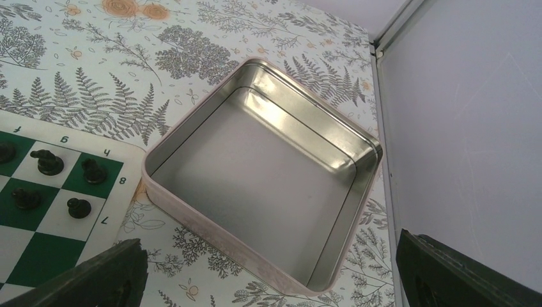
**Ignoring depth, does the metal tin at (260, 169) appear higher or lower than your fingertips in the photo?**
higher

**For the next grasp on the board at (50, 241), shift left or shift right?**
left

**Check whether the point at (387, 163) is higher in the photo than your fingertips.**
yes

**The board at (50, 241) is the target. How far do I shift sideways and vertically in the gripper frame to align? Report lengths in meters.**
left by 0.179 meters, down by 0.081 meters

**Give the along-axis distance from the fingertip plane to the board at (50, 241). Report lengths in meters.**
~0.088 meters

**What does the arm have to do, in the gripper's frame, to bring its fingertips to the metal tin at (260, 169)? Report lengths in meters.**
left by 0.020 meters, down by 0.073 meters, forward by 0.196 meters

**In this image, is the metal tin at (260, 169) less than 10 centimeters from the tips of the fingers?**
no

